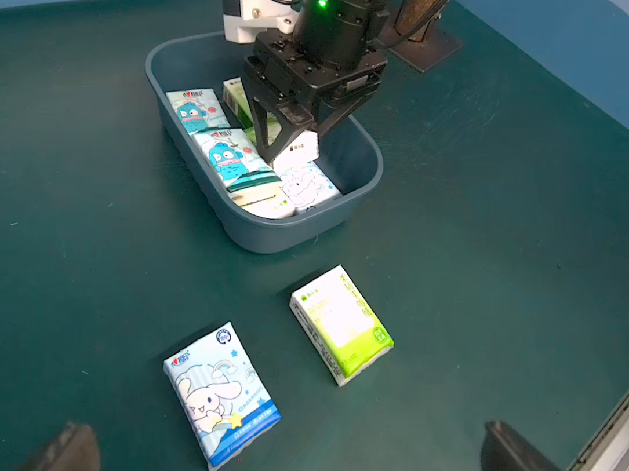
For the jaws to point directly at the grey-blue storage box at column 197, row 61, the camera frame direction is up.
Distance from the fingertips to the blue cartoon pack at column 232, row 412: 173 millimeters.
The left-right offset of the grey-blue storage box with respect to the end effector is 99 millimeters to the left.
